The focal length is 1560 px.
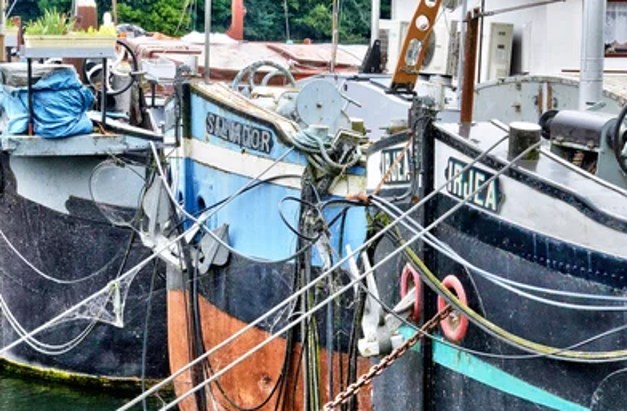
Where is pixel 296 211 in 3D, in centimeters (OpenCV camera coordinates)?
(-12, 4, 1090)

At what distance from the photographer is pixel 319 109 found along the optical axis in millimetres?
11413

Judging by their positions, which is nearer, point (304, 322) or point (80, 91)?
point (304, 322)

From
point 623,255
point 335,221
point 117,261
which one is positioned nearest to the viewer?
point 623,255

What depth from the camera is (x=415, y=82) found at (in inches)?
556

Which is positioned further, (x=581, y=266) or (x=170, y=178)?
(x=170, y=178)

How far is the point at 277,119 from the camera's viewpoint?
11.1 metres

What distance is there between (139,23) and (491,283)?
4739 cm

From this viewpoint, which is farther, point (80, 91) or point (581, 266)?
point (80, 91)

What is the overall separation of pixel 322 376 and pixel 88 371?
4.76 m

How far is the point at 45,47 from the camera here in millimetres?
14207

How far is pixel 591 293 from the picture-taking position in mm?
7105

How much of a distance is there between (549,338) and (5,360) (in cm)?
948

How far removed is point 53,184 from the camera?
1483 centimetres

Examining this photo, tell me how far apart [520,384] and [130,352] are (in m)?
7.89

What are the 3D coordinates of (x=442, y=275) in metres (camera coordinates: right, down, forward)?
(0.69, 0.38, 8.41)

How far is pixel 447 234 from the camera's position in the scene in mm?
8358

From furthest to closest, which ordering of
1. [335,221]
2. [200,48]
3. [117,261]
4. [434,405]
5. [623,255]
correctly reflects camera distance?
1. [200,48]
2. [117,261]
3. [335,221]
4. [434,405]
5. [623,255]

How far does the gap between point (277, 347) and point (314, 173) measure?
1547 millimetres

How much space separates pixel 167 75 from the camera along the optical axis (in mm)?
19275

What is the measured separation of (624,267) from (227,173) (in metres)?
5.48

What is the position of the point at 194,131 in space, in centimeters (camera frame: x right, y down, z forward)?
(-96, -59, 1260)

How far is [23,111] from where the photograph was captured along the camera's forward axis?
46.5 ft
